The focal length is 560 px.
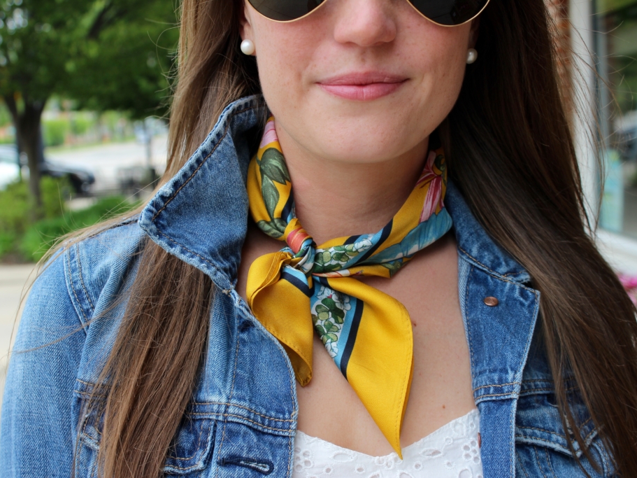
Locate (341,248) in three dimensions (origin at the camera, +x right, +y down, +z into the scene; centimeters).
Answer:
(5, 2, 127)

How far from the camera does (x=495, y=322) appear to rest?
4.41ft

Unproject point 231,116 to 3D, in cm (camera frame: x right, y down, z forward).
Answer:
(-21, -30, 135)

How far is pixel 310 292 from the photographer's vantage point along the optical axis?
4.15ft

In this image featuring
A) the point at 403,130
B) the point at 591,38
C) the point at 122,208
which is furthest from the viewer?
the point at 591,38

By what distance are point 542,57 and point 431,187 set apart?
45 centimetres

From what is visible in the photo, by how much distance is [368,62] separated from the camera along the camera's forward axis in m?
1.07

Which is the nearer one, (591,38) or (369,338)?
(369,338)

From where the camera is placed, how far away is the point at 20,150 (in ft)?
38.6

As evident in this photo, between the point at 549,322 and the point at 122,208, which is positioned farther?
the point at 122,208

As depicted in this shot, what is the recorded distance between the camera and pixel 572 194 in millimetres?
1548

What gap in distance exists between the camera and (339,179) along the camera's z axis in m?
1.29

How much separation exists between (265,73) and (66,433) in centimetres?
84

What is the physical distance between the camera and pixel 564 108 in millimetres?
1539

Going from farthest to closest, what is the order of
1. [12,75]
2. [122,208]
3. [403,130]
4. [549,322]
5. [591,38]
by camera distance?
[12,75] > [591,38] > [122,208] > [549,322] > [403,130]

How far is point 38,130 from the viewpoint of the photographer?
9.19m

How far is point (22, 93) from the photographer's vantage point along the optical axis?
7.77 m

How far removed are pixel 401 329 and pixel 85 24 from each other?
32.4ft

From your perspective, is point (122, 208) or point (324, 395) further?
point (122, 208)

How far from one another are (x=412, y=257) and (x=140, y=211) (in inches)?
26.7

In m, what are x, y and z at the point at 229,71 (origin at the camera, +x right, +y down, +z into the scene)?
(-0.22, -0.42, 1.40)

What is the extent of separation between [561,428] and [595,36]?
4.46 metres

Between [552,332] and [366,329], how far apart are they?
446mm
